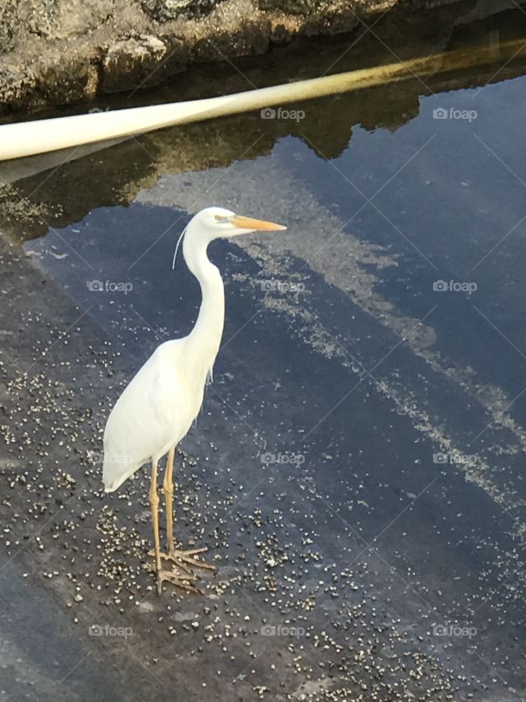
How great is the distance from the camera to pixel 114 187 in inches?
553

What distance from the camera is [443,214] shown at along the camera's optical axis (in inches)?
534

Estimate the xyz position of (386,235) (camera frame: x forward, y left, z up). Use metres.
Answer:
(13.22, -1.14, 1.06)

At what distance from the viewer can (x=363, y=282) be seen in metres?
12.6

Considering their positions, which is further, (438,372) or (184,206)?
(184,206)

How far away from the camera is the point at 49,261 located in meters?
12.9

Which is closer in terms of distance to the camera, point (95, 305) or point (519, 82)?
point (95, 305)

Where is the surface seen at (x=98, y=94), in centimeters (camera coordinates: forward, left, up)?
(1548, 176, 274)

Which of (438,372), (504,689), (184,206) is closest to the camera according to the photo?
(504,689)

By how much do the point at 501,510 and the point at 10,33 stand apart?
792 cm

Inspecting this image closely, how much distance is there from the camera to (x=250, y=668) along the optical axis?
29.1 ft

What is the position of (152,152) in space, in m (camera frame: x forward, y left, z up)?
(14.62, 1.11, 2.01)

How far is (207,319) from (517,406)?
10.9 feet

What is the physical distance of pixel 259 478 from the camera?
1041 cm

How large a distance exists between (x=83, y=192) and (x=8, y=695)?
6.39 meters

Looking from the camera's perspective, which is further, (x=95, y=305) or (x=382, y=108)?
(x=382, y=108)

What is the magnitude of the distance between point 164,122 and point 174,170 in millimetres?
847

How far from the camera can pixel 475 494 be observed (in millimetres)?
10307

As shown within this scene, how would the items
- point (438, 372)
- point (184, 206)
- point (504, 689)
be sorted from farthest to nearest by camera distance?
1. point (184, 206)
2. point (438, 372)
3. point (504, 689)

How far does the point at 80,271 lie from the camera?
41.9 ft

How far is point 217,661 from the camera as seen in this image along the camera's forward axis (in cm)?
895

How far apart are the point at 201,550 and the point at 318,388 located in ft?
6.88

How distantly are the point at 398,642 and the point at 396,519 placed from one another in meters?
1.21
